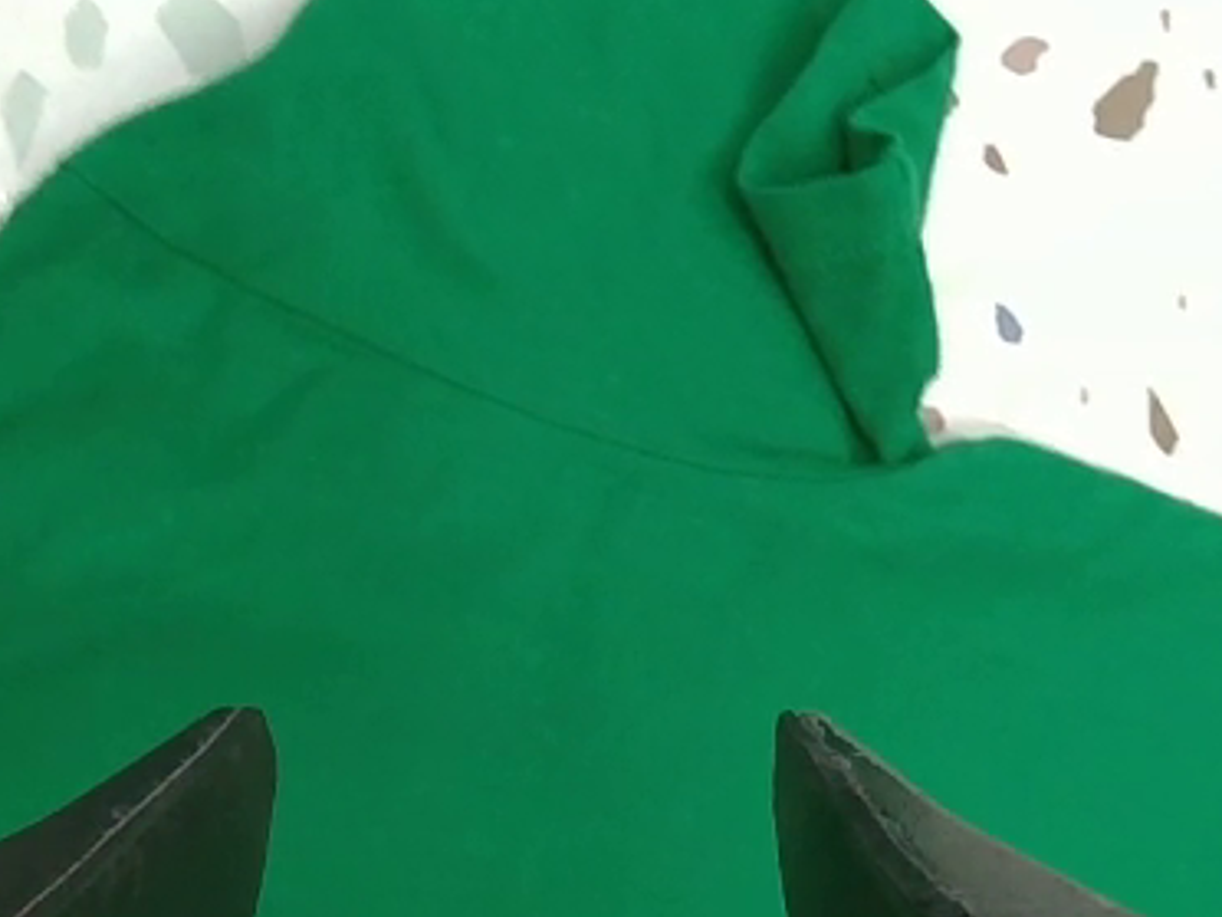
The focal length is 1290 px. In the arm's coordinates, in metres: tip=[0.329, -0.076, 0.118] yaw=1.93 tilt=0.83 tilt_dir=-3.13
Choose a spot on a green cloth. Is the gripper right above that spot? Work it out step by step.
Green cloth: at (431, 396)
Where the gripper would land: (348, 616)
Error right in the image: about 0.017 m
Error up in the image: about 0.043 m
Image right, in the arm's axes = (cos(yaw), sin(yaw)) = (cos(1.93), sin(1.93)) = (-0.352, 0.936)
Image up, in the arm's axes = (-sin(yaw), cos(yaw)) = (-0.936, -0.352)
Move = error right * image right + error up * image up = 0.017 * (-0.352, 0.936) + 0.043 * (-0.936, -0.352) = (-0.046, 0.001) m
New position = tip + move = (0.329, -0.076) + (-0.046, 0.001) = (0.283, -0.075) m
Length of the move = sqrt((-0.046)^2 + 0.001^2) = 0.046 m
Lined up (within 0.02 m)? 0.046 >= 0.02, so no
